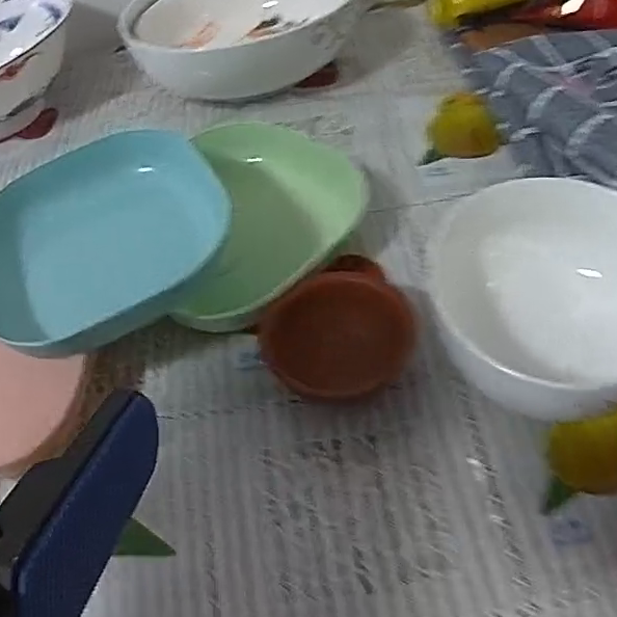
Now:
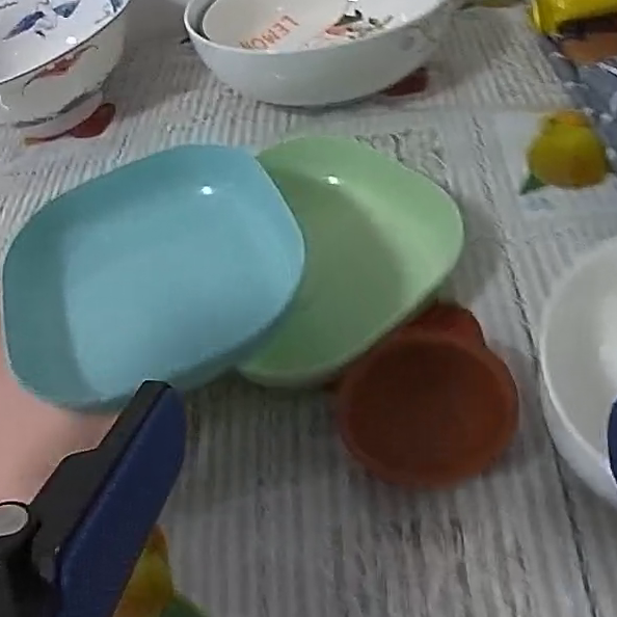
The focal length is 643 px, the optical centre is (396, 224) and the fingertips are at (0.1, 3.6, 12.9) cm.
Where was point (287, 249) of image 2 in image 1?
[214, 215]
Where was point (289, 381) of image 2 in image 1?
[217, 323]
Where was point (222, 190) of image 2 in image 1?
[158, 169]
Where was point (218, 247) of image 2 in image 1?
[154, 217]
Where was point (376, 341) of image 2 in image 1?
[290, 286]
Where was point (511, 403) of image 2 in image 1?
[413, 332]
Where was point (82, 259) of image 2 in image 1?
[36, 233]
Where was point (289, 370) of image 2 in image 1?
[216, 314]
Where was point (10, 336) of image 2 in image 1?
out of view
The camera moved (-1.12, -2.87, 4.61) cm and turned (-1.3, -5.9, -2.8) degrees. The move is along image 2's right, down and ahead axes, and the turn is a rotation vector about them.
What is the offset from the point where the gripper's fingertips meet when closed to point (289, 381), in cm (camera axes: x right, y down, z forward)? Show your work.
Same point in image 1: (217, 323)
Lens distortion: small
Corrected for the turn = (217, 323) rotated by (1.3, 5.9, 2.8) degrees = (283, 299)
Parallax in y = 299 - 381 = -82 px
Pixels from centre = 299 - 224 = 75 px
Depth = (focal length · move down - pixels from centre · move ahead) / parallax = (643 · (-2.87) - 75 · 4.61) / (-82) = (-1845.41 - 345.75) / (-82) = -2191.16 / (-82) = 26.7 cm
Right of the camera ≈ -4.6 cm
Down from the camera ≈ 6.8 cm
From the fingertips = (right, down, depth) - fingertips = (-4.6, 6.8, 26.7) - (0.1, 3.6, 12.9) = (-4.7, 3.2, 13.8) cm
Would the fingertips close on that exact spot? no
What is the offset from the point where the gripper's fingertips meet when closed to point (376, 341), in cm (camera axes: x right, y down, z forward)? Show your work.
Same point in image 1: (290, 286)
Lens distortion: small
Corrected for the turn = (290, 286) rotated by (1.3, 5.9, 2.8) degrees = (355, 267)
Parallax in y = 267 - 341 = -74 px
Pixels from centre = 267 - 224 = 43 px
Depth = (focal length · move down - pixels from centre · move ahead) / parallax = (643 · (-2.87) - 43 · 4.61) / (-74) = (-1845.41 - 198.23) / (-74) = -2043.64 / (-74) = 27.6 cm
Right of the camera = (x - centre x) · depth / focal length = (376 - 396) · 27.6 / 643 = -0.9 cm
Down from the camera = (y - centre y) · depth / focal length = (341 - 224) · 27.6 / 643 = 5.0 cm
From the fingertips = (right, down, depth) - fingertips = (-0.9, 5.0, 27.6) - (0.1, 3.6, 12.9) = (-1.0, 1.4, 14.7) cm
Would the fingertips close on that exact spot? no
